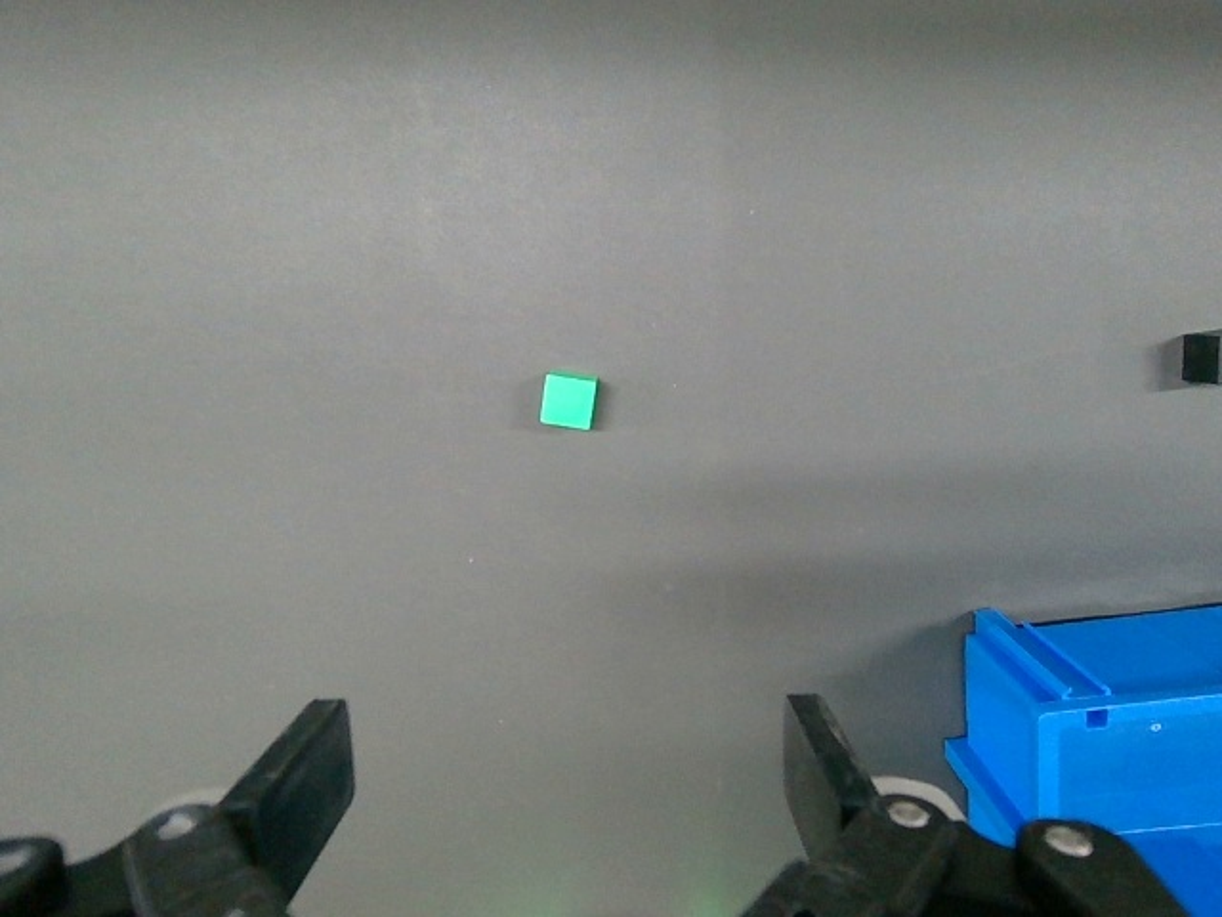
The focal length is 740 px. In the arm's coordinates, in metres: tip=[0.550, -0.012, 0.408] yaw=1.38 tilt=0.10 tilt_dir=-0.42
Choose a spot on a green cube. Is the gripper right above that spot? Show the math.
Green cube: at (569, 392)
Going straight down, the gripper lands at: (616, 446)
Offset right in the picture ≈ -0.033 m
Offset up in the picture ≈ 0.044 m
Picture right, in the arm's axes = (cos(yaw), sin(yaw)) = (cos(1.38), sin(1.38)) = (0.190, 0.982)
Picture up, in the arm's axes = (-sin(yaw), cos(yaw)) = (-0.982, 0.190)
Move = offset right · picture right + offset up · picture up = -0.033 · (0.190, 0.982) + 0.044 · (-0.982, 0.190) = (-0.049, -0.024) m
Target = tip + move = (0.550, -0.012) + (-0.049, -0.024) = (0.501, -0.036) m
Distance to move = √((-0.049)² + (-0.024)²) = 0.055 m
Lined up (within 0.02 m)? 0.055 ≥ 0.02, so no
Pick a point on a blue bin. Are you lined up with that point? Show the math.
Blue bin: at (1093, 715)
Going straight down, the gripper lands at: (616, 446)
Offset right in the picture ≈ 0.297 m
Offset up in the picture ≈ -0.153 m
Picture right, in the arm's axes = (cos(yaw), sin(yaw)) = (cos(1.38), sin(1.38)) = (0.190, 0.982)
Picture up, in the arm's axes = (-sin(yaw), cos(yaw)) = (-0.982, 0.190)
Move = offset right · picture right + offset up · picture up = 0.297 · (0.190, 0.982) + (-0.153) · (-0.982, 0.190) = (0.207, 0.263) m
Target = tip + move = (0.550, -0.012) + (0.207, 0.263) = (0.757, 0.251) m
Distance to move = √(0.207² + 0.263²) = 0.335 m
Lined up (within 0.02 m)? 0.335 ≥ 0.02, so no
